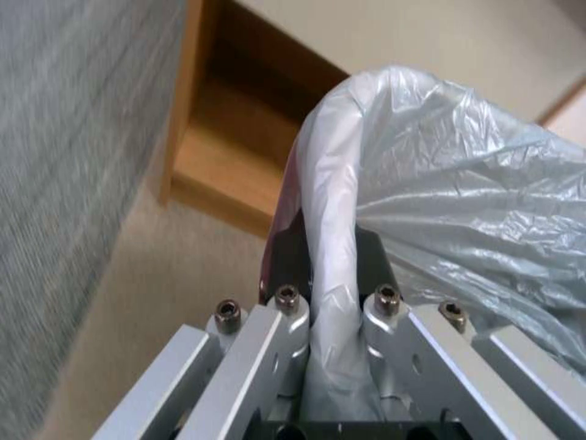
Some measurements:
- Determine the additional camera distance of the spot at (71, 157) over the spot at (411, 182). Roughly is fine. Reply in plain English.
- by 270 mm
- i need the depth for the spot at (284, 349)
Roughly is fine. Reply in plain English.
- The spot at (284, 349) sits about 84 mm away.
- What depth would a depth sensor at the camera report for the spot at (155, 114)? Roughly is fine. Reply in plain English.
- I'd estimate 532 mm.
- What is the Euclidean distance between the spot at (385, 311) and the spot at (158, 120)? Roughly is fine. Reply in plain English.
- ~538 mm
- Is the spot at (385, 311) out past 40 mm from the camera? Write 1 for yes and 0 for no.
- 1
